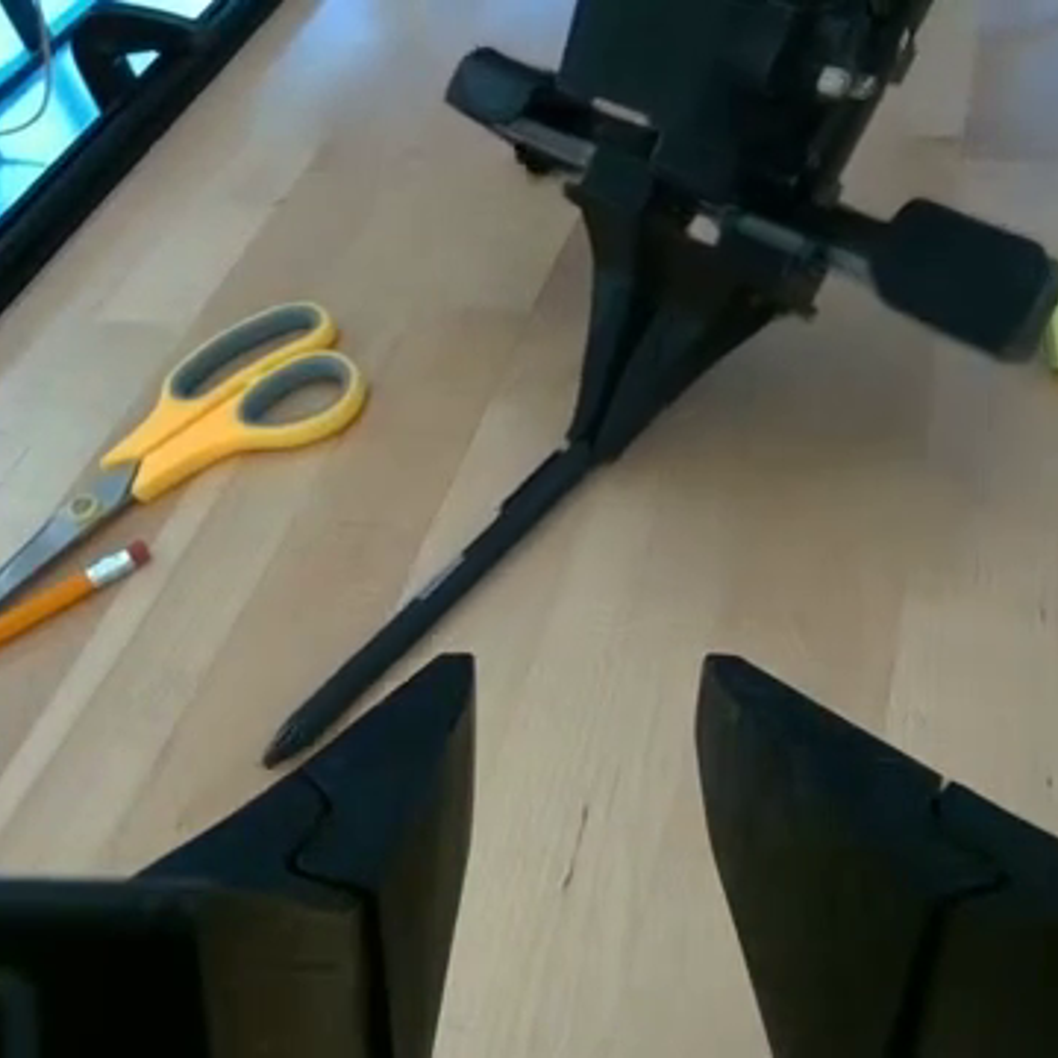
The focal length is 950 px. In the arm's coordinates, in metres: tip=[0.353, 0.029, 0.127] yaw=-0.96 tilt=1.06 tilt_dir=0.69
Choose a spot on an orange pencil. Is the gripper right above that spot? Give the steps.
Orange pencil: pixel (51, 601)
Spot straight below the gripper: (626, 1009)
Offset right in the picture ≈ -0.174 m
Offset up in the picture ≈ 0.128 m
Picture right, in the arm's axes = (cos(yaw), sin(yaw)) = (cos(-0.96), sin(-0.96)) = (0.574, -0.819)
Picture up, in the arm's axes = (-sin(yaw), cos(yaw)) = (0.819, 0.574)
Move = offset right × picture right + offset up × picture up = -0.174 × (0.574, -0.819) + 0.128 × (0.819, 0.574) = (0.005, 0.216) m
Goal = tip + move = (0.353, 0.029) + (0.005, 0.216) = (0.358, 0.245) m
Distance to move = √(0.005² + 0.216²) = 0.216 m
Lined up (within 0.02 m)? 0.216 ≥ 0.02, so no
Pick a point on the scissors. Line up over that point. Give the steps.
Scissors: pixel (207, 424)
Spot straight below the gripper: (626, 1009)
Offset right in the picture ≈ -0.131 m
Offset up in the picture ≈ 0.195 m
Picture right, in the arm's axes = (cos(yaw), sin(yaw)) = (cos(-0.96), sin(-0.96)) = (0.574, -0.819)
Picture up, in the arm's axes = (-sin(yaw), cos(yaw)) = (0.819, 0.574)
Move = offset right × picture right + offset up × picture up = -0.131 × (0.574, -0.819) + 0.195 × (0.819, 0.574) = (0.085, 0.219) m
Goal = tip + move = (0.353, 0.029) + (0.085, 0.219) = (0.438, 0.248) m
Distance to move = √(0.085² + 0.219²) = 0.235 m
Lined up before the move (within 0.02 m)? 0.235 ≥ 0.02, so no
